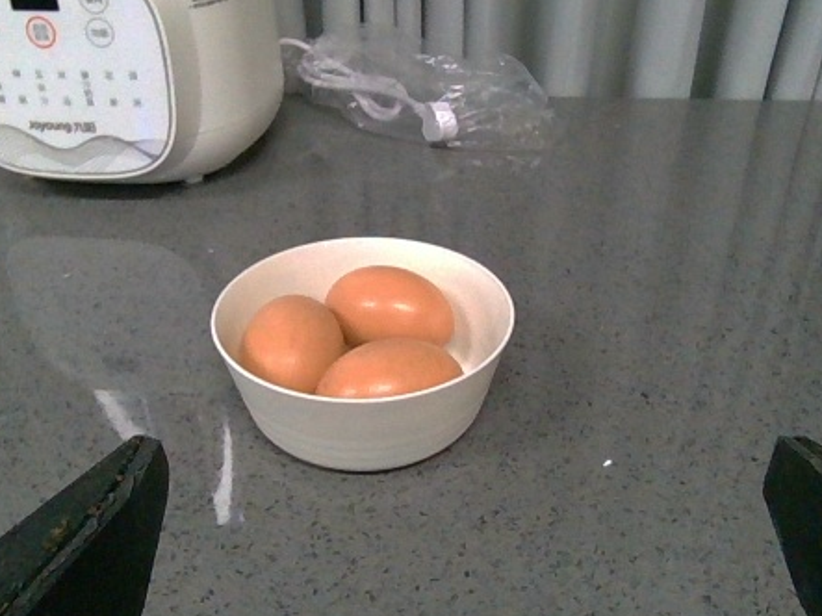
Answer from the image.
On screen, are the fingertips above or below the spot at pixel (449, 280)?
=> Below.
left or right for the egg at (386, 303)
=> Left.
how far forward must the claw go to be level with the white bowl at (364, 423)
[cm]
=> 11.9 cm.
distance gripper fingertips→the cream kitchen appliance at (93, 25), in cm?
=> 41.6 cm.
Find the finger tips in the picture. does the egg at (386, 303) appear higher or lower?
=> Higher.
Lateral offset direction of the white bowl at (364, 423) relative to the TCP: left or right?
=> Left.
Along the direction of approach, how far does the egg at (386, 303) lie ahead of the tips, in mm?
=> 189 mm.
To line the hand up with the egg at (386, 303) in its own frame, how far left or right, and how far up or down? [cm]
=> 1.1 cm left, 8.9 cm down.
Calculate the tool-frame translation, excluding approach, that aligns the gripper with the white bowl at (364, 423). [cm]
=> 1.8 cm left, 9.4 cm down.
